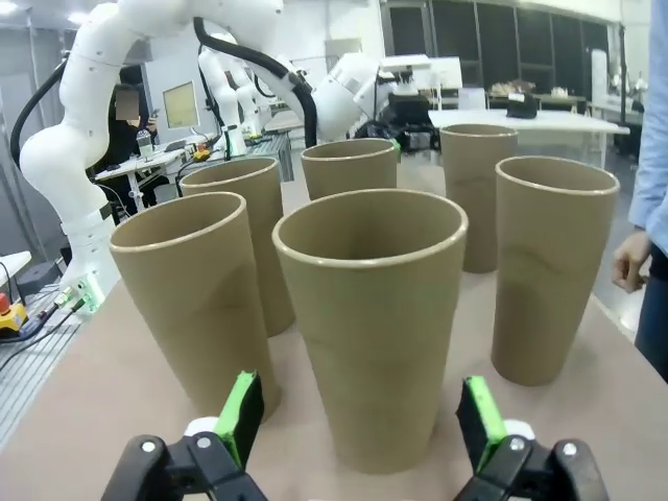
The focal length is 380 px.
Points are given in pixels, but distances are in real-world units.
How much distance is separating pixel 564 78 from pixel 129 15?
6370 millimetres

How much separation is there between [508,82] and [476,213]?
19.583 ft

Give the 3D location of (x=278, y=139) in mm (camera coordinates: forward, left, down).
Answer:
(2582, 410, -898)

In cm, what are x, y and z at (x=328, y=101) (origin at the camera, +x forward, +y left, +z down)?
(62.4, 1.2, -28.8)

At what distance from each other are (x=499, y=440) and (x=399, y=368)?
2.91 inches

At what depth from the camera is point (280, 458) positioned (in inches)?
9.07

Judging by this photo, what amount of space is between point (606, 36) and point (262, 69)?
671.0 centimetres

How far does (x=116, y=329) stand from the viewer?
0.391 m

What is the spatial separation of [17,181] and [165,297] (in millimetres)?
4009

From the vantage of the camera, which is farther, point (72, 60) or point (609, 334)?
point (72, 60)

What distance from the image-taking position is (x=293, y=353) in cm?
33.0

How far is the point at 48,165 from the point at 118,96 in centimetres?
241.4

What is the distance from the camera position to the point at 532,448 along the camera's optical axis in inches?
3.25

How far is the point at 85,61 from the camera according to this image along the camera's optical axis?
0.485 meters

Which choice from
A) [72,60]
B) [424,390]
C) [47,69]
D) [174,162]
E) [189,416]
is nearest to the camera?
[424,390]

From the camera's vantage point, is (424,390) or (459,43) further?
(459,43)

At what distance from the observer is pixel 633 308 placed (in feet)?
4.948

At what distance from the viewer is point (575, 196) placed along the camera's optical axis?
174mm

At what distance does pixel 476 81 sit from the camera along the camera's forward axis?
5.088 m

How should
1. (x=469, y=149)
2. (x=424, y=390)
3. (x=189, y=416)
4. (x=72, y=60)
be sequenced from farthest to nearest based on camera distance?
(x=72, y=60), (x=469, y=149), (x=189, y=416), (x=424, y=390)

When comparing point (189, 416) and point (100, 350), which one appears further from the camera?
point (100, 350)

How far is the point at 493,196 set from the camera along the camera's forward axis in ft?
1.170

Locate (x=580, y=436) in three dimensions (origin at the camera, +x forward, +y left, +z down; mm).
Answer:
(202, -172, 121)
